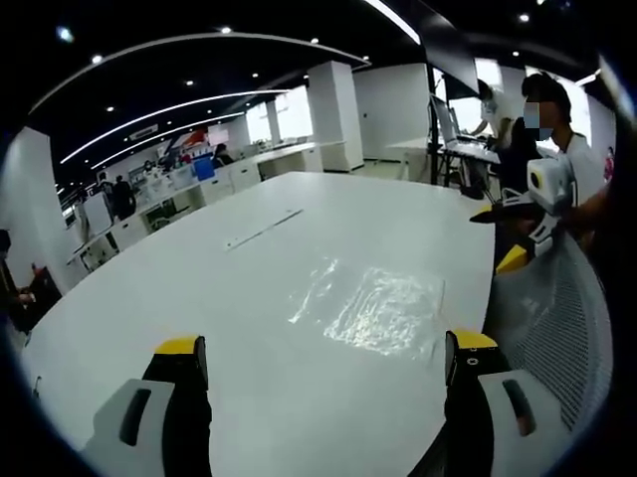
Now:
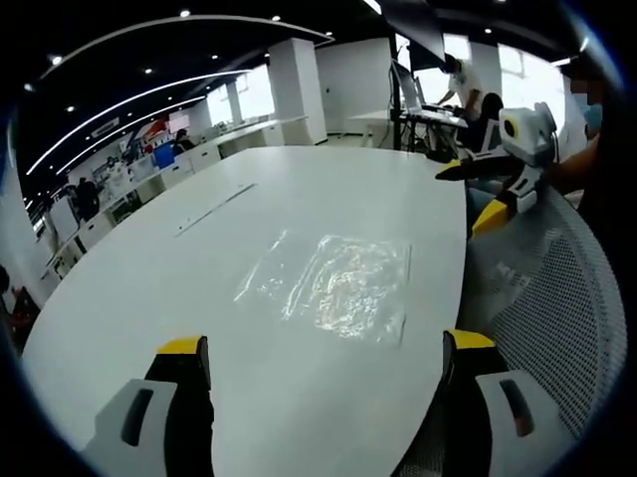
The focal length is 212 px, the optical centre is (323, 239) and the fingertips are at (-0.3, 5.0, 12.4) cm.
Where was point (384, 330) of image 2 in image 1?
[417, 352]
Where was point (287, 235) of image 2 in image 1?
[334, 263]
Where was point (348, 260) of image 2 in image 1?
[390, 291]
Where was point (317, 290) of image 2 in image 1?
[361, 316]
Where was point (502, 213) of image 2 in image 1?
[522, 256]
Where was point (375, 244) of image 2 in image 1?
[413, 278]
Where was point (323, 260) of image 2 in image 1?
[369, 290]
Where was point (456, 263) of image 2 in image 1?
[481, 298]
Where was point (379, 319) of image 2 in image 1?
[415, 343]
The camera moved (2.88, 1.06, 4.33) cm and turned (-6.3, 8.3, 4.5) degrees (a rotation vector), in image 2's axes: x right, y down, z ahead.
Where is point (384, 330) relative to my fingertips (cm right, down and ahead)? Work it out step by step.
In image 1: (417, 352)
Lens distortion: too large to triangulate
Depth by eye ~ 21.0 cm
Right of the camera ~ 6.6 cm
Down from the camera ~ 10.0 cm
From the fingertips = (right, down, depth) - fingertips = (6.6, 10.0, 21.0) - (-0.3, 5.0, 12.4) = (6.9, 5.0, 8.6) cm
Would closing now pinch that exact spot? no
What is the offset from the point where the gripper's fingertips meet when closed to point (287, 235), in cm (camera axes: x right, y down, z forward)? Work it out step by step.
In image 1: (334, 263)
Lens distortion: too large to triangulate
Depth by eye ~ 37.5 cm
Right of the camera ~ -6.6 cm
Down from the camera ~ -0.7 cm
From the fingertips = (right, down, depth) - fingertips = (-6.6, -0.7, 37.5) - (-0.3, 5.0, 12.4) = (-6.3, -5.7, 25.1) cm
Would closing now pinch that exact spot? no
